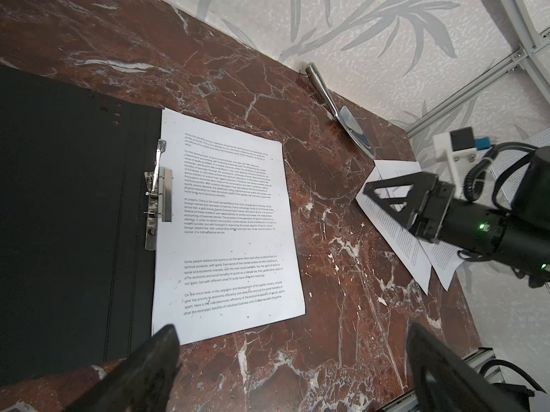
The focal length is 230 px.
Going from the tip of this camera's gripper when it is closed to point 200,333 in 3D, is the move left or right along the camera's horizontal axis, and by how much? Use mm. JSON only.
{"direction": "left", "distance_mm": 95}

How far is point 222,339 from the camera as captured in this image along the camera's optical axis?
29.9 centimetres

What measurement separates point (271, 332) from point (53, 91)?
0.40m

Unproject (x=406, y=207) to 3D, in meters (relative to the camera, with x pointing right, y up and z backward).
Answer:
(0.159, -0.001, -0.266)

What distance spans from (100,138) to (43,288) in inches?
6.74

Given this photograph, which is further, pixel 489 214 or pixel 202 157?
pixel 202 157

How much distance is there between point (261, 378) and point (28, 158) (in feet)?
1.18

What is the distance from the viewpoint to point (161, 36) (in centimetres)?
42.6

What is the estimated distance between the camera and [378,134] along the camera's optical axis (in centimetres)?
73.8

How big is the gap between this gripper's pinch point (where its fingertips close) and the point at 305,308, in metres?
0.30

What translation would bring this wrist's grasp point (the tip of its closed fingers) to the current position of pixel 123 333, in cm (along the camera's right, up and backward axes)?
(-16.3, -7.5, -16.0)

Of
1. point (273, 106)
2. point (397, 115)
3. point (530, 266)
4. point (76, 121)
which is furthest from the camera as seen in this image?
point (397, 115)

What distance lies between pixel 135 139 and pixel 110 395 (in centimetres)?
33.4

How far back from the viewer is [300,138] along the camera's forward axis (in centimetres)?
52.2

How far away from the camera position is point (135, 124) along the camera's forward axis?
13.46 inches

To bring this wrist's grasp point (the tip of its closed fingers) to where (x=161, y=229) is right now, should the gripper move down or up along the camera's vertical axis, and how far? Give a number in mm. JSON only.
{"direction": "up", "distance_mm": 23}

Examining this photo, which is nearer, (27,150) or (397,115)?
(27,150)

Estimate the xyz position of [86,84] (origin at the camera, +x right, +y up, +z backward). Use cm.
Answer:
(-25.2, 15.3, -33.0)

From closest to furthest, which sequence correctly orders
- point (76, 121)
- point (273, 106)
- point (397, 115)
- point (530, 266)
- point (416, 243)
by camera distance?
point (530, 266) → point (76, 121) → point (273, 106) → point (416, 243) → point (397, 115)

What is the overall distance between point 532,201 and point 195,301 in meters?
0.38

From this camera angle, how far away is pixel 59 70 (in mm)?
320

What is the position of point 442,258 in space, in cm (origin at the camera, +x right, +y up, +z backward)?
(50.9, -15.0, -66.5)

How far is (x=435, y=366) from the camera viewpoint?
0.07 meters

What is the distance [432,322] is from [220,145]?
0.61 meters

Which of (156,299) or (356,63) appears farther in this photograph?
(356,63)

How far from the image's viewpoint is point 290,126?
1.703ft

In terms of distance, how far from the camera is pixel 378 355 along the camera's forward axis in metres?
0.41
